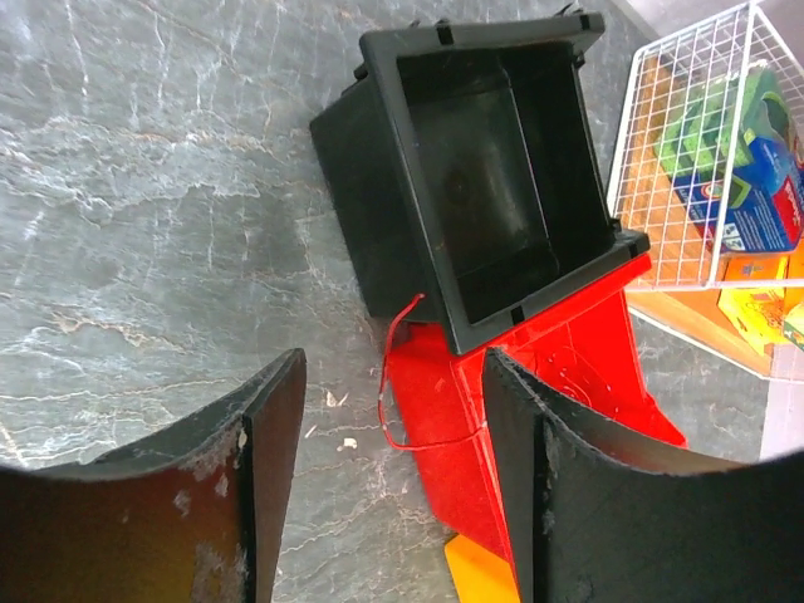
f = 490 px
the black bin at <364, 201> L/R of the gripper - Left.
forward gripper travel left to the red bin at <452, 440> - 0.011 meters.
the red bin at <452, 440> L/R of the gripper - Right.
